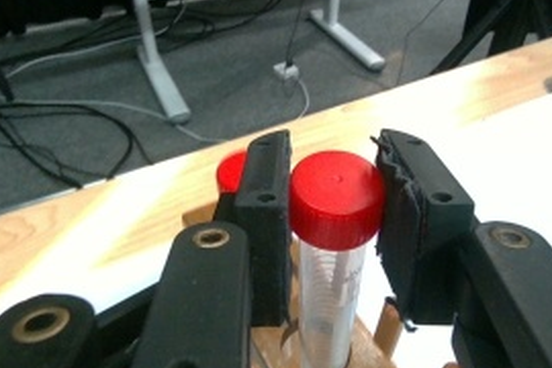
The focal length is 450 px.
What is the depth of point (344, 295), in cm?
10.2
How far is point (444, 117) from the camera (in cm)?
41.9
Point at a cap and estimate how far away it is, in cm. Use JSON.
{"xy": [336, 182], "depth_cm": 9.1}
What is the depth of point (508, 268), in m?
0.063
